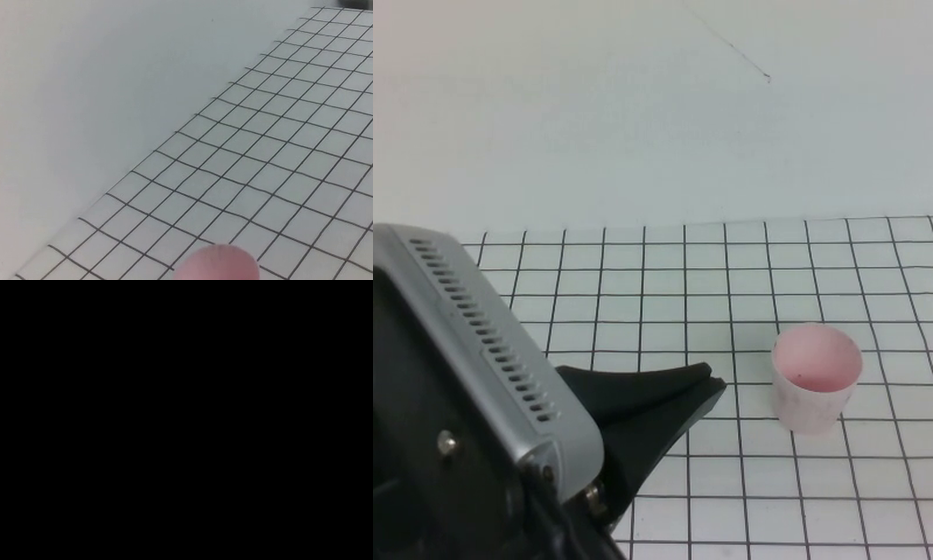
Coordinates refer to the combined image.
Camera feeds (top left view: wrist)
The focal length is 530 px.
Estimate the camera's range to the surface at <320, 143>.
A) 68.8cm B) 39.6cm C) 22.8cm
A)
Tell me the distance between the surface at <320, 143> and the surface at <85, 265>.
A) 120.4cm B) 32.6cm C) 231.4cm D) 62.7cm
B)
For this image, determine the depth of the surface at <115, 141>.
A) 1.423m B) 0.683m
B)
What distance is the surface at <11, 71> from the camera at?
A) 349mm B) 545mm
B)
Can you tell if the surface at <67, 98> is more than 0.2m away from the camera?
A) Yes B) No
A)
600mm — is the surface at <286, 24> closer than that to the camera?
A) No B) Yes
A)
